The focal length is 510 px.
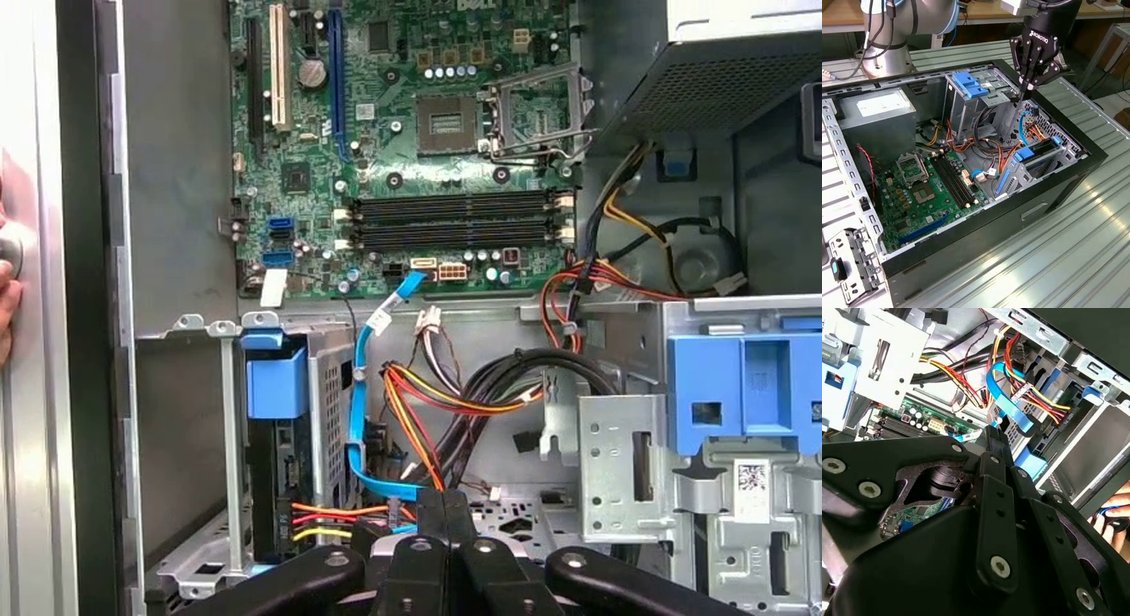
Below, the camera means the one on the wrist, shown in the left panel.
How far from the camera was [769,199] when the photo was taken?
0.307m

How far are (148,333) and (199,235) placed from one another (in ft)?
0.384

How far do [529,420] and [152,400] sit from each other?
0.247 meters

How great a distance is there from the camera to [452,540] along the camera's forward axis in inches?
4.69

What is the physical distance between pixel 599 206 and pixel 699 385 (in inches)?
6.77

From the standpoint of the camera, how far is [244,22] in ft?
1.211

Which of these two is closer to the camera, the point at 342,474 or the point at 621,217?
the point at 342,474

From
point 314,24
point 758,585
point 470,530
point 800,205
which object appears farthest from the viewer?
point 314,24

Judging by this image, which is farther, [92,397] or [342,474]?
[342,474]

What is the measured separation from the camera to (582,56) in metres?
0.343

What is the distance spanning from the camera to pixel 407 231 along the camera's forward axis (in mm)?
355

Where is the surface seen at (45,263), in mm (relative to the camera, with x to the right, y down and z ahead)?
(-299, -42, 411)

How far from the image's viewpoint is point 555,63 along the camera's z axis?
13.62 inches

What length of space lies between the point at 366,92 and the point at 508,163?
0.114 metres

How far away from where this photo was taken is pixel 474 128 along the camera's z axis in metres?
0.352

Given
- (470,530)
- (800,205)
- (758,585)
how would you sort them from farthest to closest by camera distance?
(800,205)
(758,585)
(470,530)

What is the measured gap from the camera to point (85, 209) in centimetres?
21.8

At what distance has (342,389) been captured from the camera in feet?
0.940

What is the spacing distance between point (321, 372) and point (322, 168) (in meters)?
0.183

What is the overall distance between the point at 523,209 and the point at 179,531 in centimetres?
29.0

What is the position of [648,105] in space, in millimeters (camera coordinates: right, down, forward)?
(127, -112, 268)

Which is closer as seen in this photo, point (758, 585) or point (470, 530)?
point (470, 530)

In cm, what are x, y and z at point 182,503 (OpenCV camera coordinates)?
(-13.2, 10.9, 29.0)
